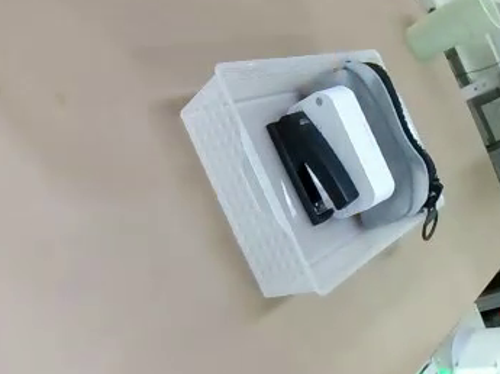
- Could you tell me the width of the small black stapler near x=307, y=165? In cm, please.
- about 5 cm
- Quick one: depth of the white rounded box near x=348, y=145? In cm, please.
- about 54 cm
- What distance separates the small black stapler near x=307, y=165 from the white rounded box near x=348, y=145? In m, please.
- about 0.05 m
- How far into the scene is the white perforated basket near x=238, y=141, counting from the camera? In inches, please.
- about 17 in
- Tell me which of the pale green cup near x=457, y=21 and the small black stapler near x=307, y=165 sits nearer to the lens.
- the small black stapler
